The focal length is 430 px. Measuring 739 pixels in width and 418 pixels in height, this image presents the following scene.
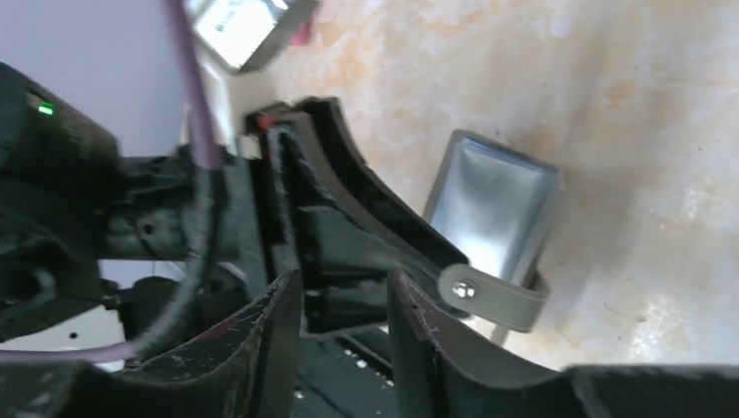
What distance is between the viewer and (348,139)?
0.226 m

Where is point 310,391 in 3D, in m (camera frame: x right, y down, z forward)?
(-0.059, 0.183, 0.426)

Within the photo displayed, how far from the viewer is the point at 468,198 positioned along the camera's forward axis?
30.5cm

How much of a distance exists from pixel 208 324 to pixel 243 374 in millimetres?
432

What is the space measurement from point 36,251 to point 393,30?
28.9cm

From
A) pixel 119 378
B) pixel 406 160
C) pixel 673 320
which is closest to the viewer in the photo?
pixel 119 378

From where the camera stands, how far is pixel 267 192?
0.182 metres

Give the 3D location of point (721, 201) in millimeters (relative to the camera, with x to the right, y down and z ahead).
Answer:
(169, -4, 210)

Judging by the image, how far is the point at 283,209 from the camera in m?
0.179

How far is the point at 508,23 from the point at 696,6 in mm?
100

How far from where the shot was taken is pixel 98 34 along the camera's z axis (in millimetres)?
593

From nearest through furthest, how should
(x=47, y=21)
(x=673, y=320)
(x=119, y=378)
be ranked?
(x=119, y=378) → (x=673, y=320) → (x=47, y=21)

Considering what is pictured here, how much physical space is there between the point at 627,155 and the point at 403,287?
183 mm

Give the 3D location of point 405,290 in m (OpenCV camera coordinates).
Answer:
(0.010, 0.022, 0.119)

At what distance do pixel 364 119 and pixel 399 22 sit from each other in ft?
0.270

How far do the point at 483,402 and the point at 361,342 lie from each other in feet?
1.199

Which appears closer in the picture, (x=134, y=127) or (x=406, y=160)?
(x=406, y=160)

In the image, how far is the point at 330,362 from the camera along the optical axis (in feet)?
1.354

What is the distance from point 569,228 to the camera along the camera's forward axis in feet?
0.850

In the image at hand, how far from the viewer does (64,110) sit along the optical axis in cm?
16.3

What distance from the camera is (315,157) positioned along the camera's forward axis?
0.176 meters

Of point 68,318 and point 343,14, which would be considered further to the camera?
point 343,14

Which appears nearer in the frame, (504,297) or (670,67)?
(504,297)
